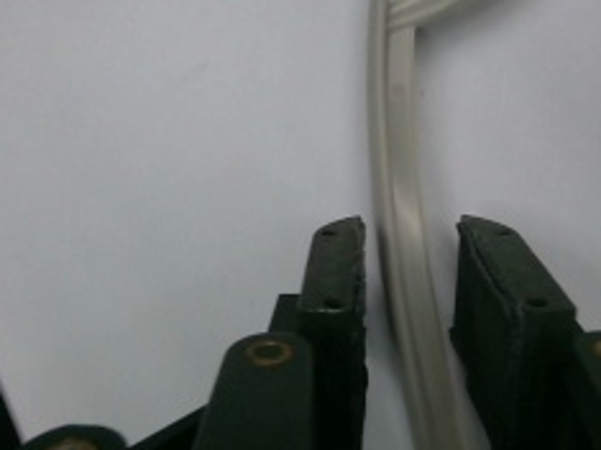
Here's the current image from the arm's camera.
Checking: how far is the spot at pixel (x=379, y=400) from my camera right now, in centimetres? 8.8 centimetres.
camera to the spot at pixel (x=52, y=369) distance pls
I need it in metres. 0.101 metres.
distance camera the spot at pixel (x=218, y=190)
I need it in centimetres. 10.5 centimetres.
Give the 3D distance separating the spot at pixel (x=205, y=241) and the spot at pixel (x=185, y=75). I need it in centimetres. 4.0 centimetres.
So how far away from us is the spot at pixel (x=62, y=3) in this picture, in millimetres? 140 millimetres.
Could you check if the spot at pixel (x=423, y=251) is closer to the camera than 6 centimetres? No.
